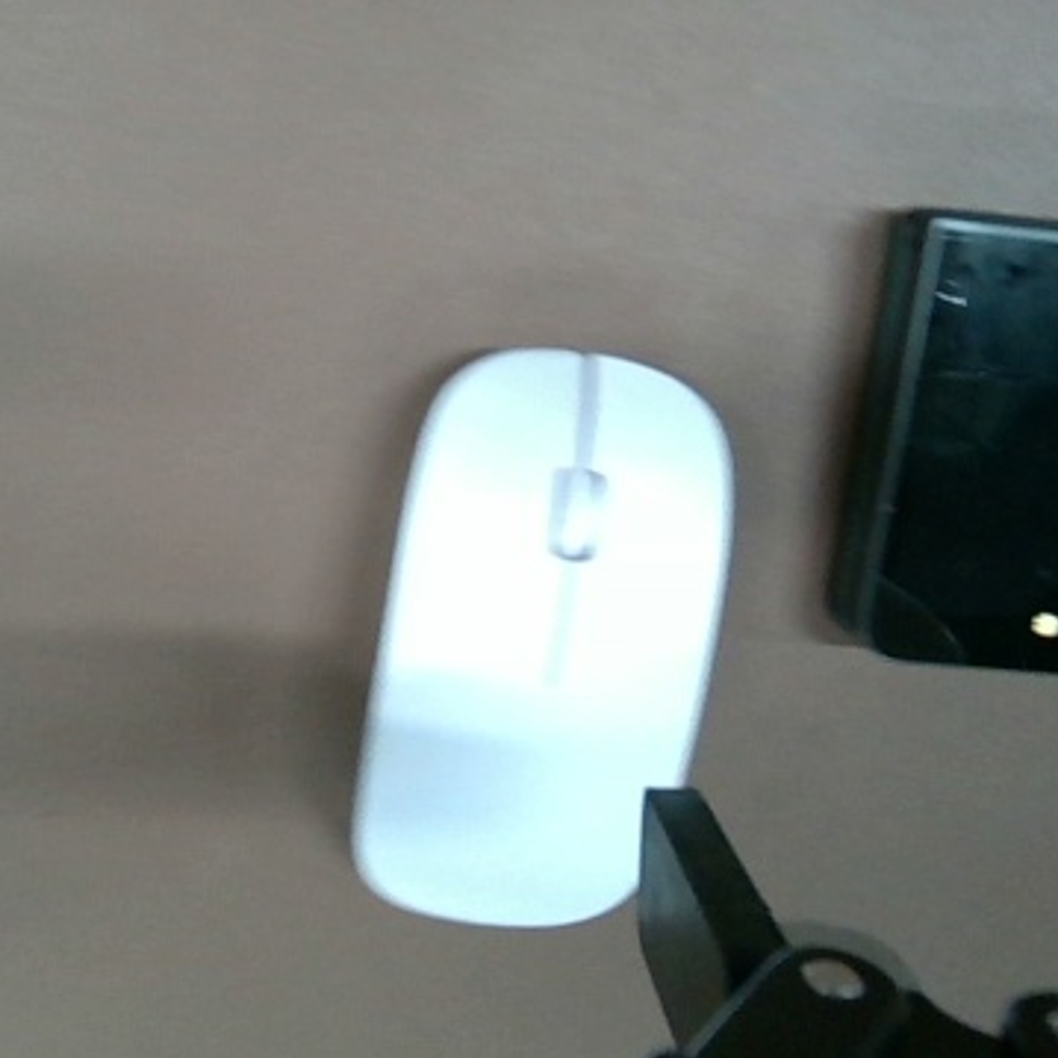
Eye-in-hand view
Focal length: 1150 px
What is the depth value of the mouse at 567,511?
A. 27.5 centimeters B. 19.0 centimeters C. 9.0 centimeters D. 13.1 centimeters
B. 19.0 centimeters
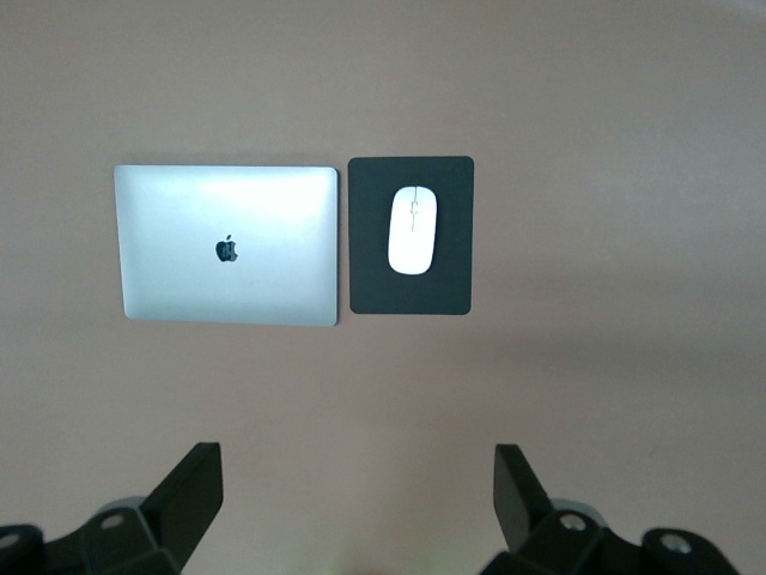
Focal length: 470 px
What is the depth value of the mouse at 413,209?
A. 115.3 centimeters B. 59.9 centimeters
B. 59.9 centimeters
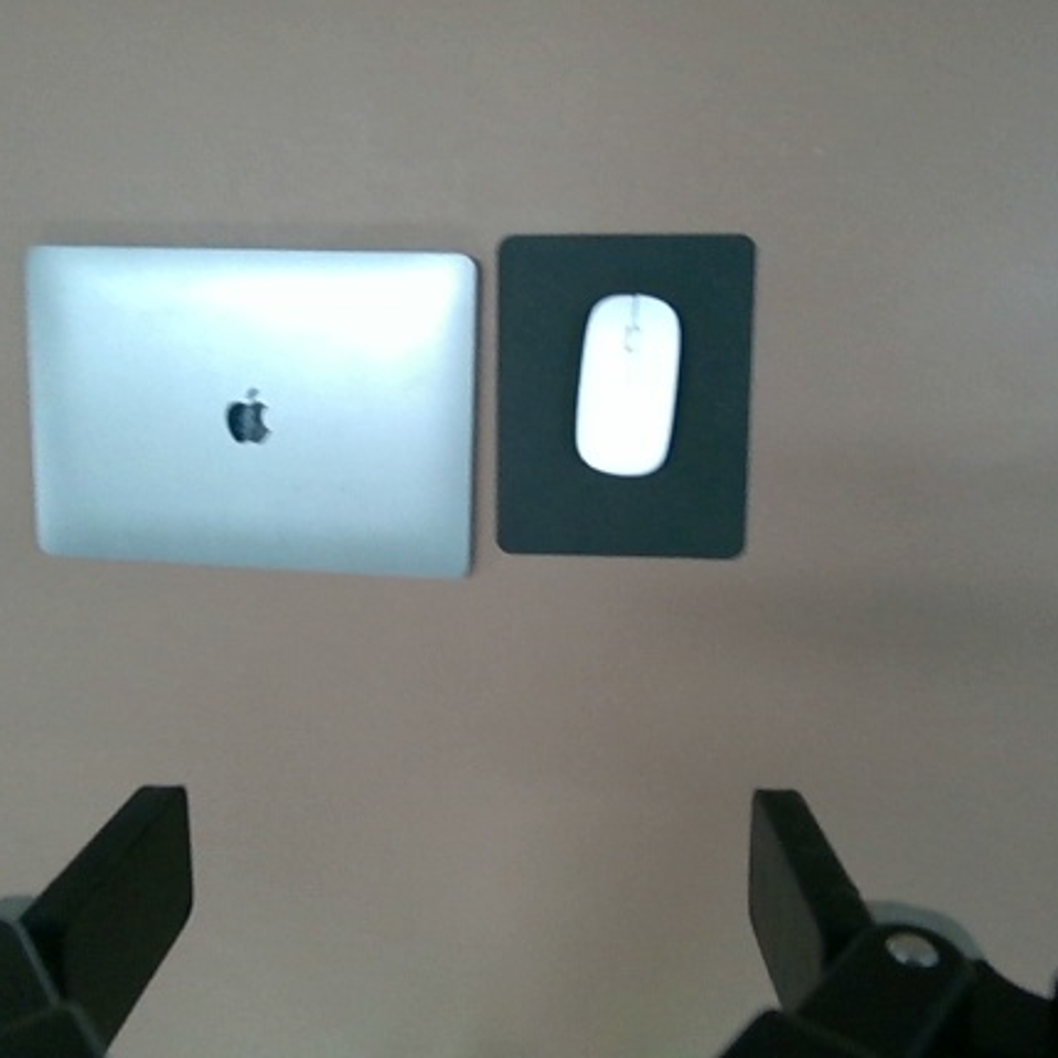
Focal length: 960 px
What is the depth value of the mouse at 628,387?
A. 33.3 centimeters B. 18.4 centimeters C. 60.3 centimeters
C. 60.3 centimeters
